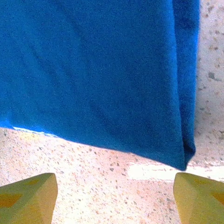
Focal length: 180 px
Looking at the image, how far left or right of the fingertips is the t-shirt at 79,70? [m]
Left 0.028 m.
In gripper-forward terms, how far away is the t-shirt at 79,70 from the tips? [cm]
7.7 cm.
